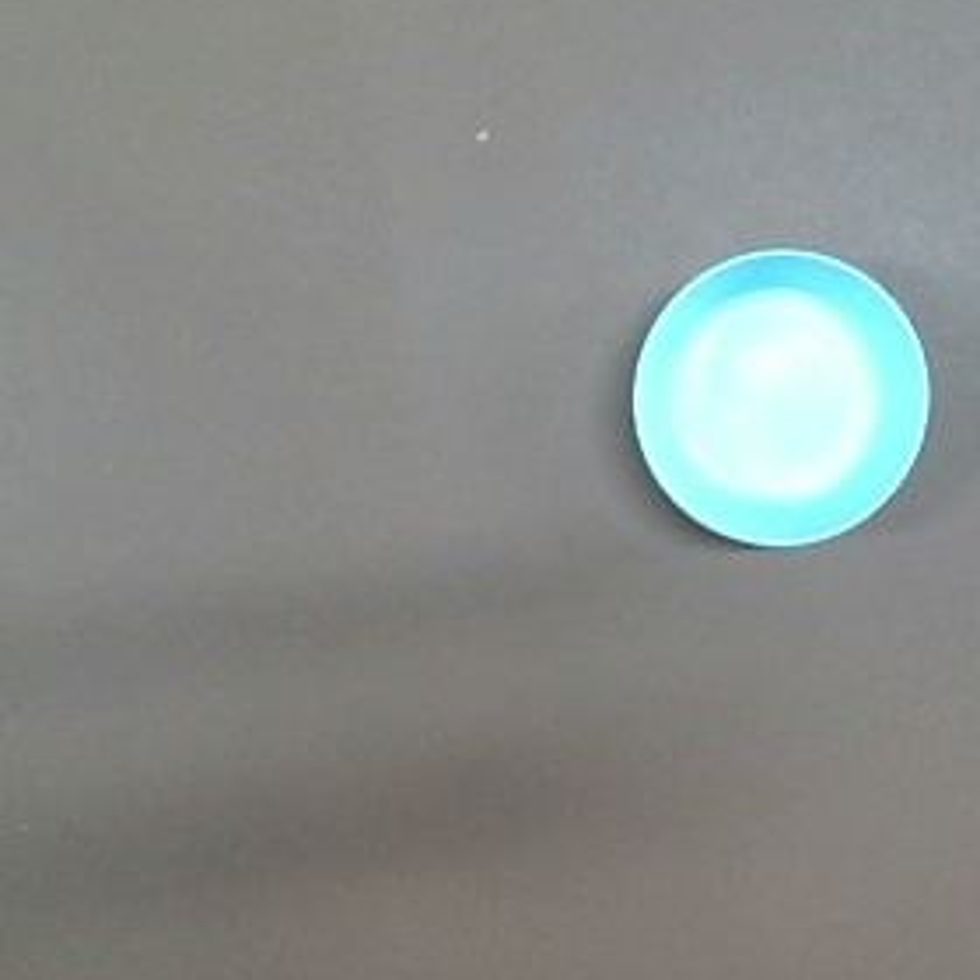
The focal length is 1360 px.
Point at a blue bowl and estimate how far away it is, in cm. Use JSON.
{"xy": [782, 397], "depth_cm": 58.9}
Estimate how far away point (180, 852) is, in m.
0.64
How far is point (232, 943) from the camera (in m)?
0.65
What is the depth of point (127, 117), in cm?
59.0
